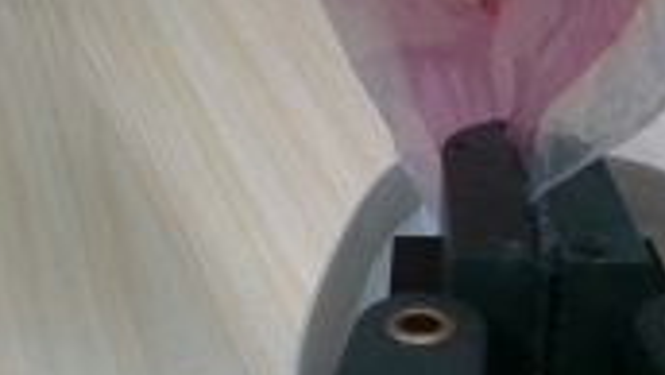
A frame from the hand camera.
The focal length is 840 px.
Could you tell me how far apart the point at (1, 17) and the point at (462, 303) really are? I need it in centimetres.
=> 39.0 centimeters.
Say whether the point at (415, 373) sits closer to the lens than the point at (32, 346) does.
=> Yep.
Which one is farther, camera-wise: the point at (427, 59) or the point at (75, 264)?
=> The point at (75, 264).
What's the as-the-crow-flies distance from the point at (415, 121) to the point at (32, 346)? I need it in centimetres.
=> 20.6 centimeters.
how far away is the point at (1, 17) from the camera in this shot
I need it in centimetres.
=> 41.7 centimeters.
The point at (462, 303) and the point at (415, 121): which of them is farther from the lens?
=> The point at (415, 121).
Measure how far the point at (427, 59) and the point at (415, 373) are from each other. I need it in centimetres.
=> 7.4 centimeters.
